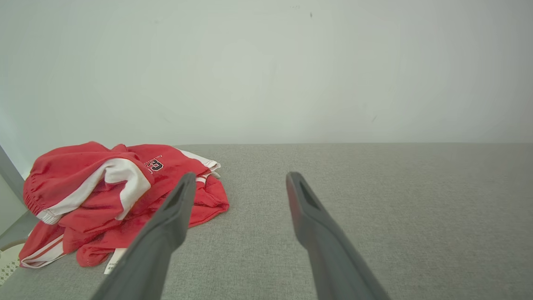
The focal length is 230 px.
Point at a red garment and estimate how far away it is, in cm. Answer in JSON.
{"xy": [102, 201], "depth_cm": 26.1}
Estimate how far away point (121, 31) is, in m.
0.55
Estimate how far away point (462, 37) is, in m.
0.47
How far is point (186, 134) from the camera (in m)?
0.67
